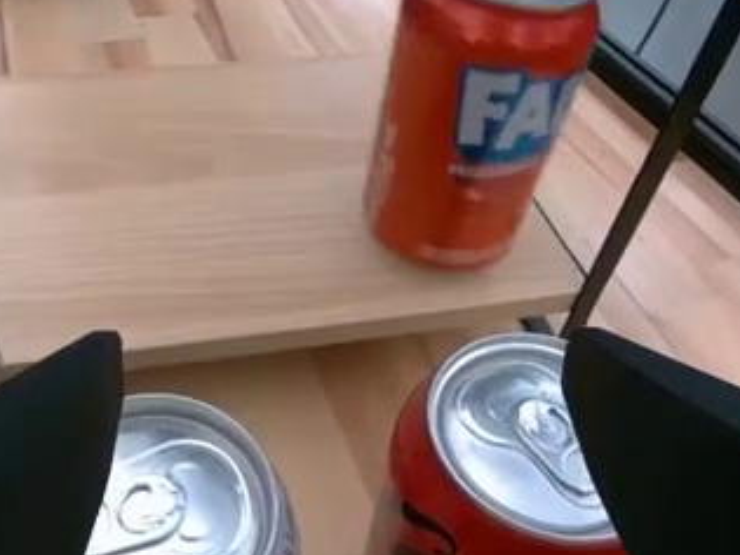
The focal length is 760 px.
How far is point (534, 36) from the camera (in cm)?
23.3
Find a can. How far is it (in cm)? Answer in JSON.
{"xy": [475, 107], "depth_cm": 24.8}
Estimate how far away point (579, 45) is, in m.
0.240
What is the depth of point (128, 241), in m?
0.318
